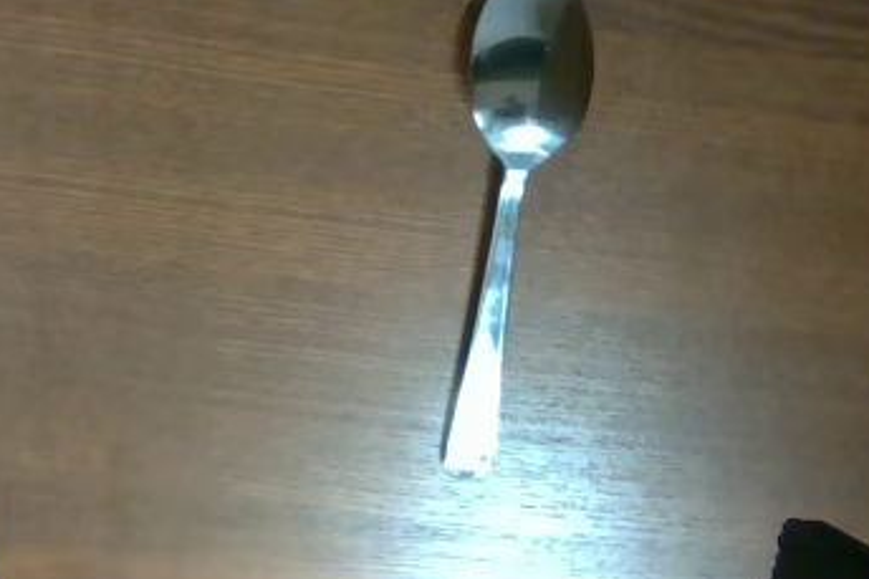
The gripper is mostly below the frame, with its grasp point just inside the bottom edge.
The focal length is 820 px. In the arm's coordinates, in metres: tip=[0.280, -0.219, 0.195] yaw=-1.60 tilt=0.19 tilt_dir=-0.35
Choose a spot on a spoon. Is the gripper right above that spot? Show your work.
Spoon: pixel (534, 34)
Spot straight below the gripper: (340, 217)
Error right in the image ≈ 0.064 m
Error up in the image ≈ 0.064 m
Image right, in the arm's axes = (cos(yaw), sin(yaw)) = (cos(-1.60), sin(-1.60)) = (-0.029, -1.000)
Image up, in the arm's axes = (-sin(yaw), cos(yaw)) = (1.000, -0.029)
Move = error right * image right + error up * image up = 0.064 * (-0.029, -1.000) + 0.064 * (1.000, -0.029) = (0.062, -0.066) m
Target = tip + move = (0.280, -0.219) + (0.062, -0.066) = (0.342, -0.285) m
Distance to move = sqrt(0.062^2 + (-0.066)^2) = 0.091 m
Lined up (within 0.02 m)? 0.091 >= 0.02, so no
